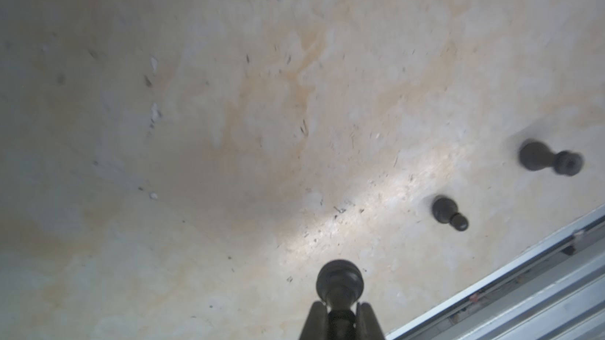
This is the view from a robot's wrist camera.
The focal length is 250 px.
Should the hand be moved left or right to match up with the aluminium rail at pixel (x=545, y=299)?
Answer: Right, no doubt.
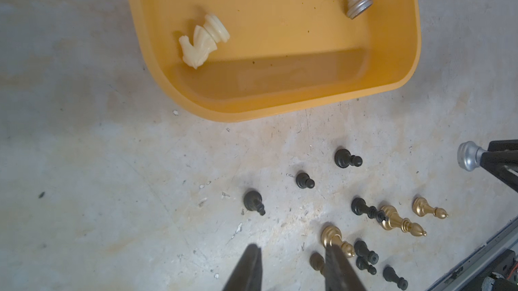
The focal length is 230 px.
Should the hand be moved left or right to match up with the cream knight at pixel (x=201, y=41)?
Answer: Left, no doubt.
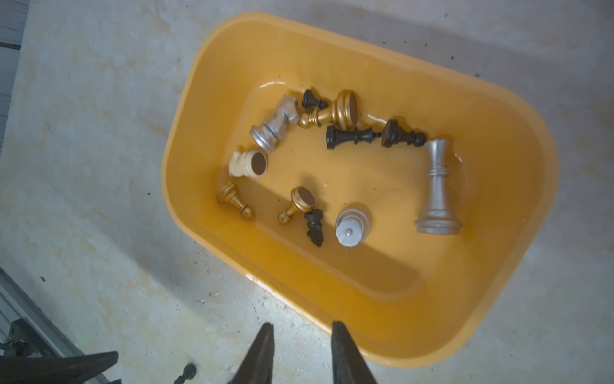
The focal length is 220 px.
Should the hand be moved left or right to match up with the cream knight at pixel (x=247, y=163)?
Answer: Left, no doubt.
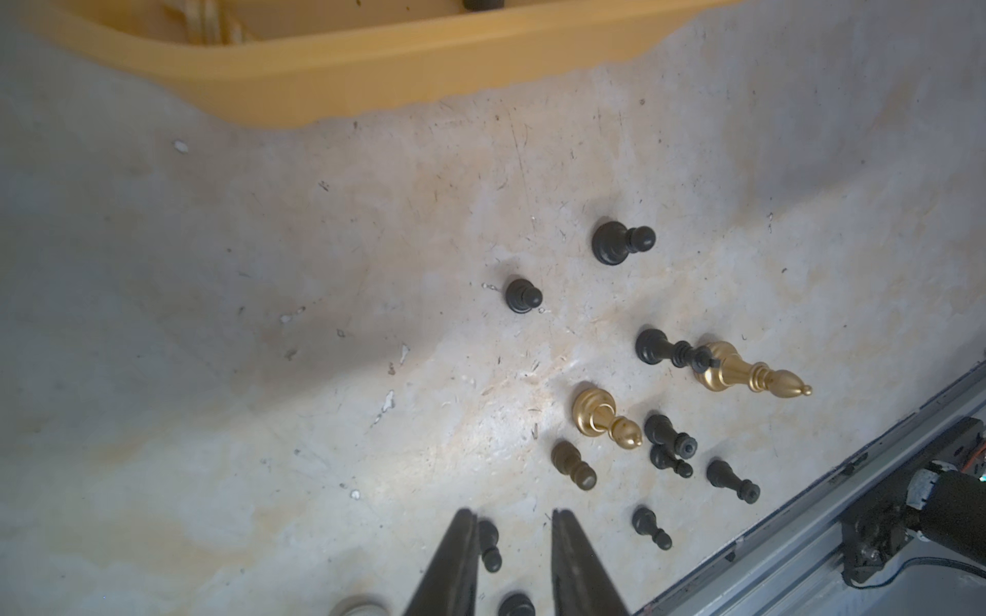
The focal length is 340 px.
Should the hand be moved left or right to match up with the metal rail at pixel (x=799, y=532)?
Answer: Right, no doubt.
